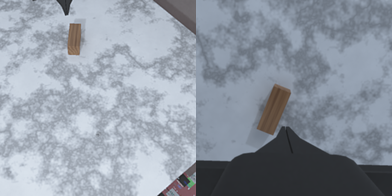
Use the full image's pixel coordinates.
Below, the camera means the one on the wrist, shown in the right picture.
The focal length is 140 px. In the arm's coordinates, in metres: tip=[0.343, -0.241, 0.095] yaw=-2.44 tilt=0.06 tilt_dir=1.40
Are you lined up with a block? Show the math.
Block: at (274, 109)
Spot straight below the gripper: (284, 103)
Gap right in the picture: about -0.016 m
Gap up in the picture: about -0.002 m
Picture right, in the arm's axes = (cos(yaw), sin(yaw)) = (cos(-2.44), sin(-2.44)) = (-0.764, -0.645)
Picture up, in the arm's axes = (-sin(yaw), cos(yaw)) = (0.645, -0.764)
Move = gap right * picture right + gap up * picture up = -0.016 * (-0.764, -0.645) + (-0.002) * (0.645, -0.764) = (0.011, 0.012) m
Target = tip + move = (0.343, -0.241) + (0.011, 0.012) = (0.354, -0.229) m
Length of the move = sqrt(0.011^2 + 0.012^2) = 0.016 m
Lined up (within 0.02 m)? 0.016 < 0.02, so yes
